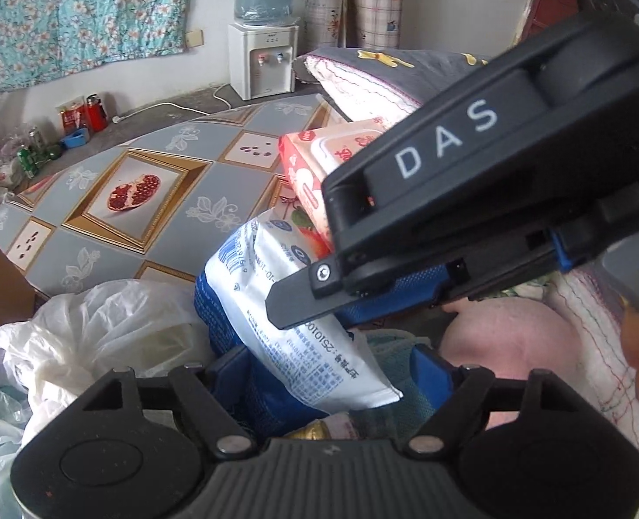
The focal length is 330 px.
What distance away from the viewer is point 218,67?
4.612ft

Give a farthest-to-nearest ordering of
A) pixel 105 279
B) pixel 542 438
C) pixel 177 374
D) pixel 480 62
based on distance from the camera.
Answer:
pixel 480 62 > pixel 105 279 > pixel 177 374 > pixel 542 438

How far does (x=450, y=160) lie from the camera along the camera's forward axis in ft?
0.169

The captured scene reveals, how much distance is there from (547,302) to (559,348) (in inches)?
2.22

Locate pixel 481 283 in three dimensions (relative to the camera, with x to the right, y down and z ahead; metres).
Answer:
(0.066, 0.009, 0.121)

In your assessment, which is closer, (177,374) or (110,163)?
(177,374)

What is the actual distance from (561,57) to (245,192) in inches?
11.91

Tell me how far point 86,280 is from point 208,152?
19.8 centimetres

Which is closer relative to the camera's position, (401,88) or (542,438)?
(542,438)

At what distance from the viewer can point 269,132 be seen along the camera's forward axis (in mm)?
380

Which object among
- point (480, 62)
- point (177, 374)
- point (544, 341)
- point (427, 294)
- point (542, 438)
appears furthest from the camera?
point (480, 62)

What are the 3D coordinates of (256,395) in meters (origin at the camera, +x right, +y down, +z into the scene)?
(-0.030, 0.064, 0.143)

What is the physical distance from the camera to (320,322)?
0.453ft

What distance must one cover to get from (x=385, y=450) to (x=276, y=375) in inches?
3.65

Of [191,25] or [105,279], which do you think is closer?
[105,279]

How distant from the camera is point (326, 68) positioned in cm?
38.3

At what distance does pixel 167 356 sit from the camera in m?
0.135

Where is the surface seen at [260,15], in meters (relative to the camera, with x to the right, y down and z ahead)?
(-0.262, -1.047, 1.096)

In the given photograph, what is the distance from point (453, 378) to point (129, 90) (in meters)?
1.755

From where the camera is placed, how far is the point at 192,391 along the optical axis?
81 mm

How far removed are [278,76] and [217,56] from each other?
352 mm

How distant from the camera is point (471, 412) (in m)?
0.069

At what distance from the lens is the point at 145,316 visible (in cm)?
14.3
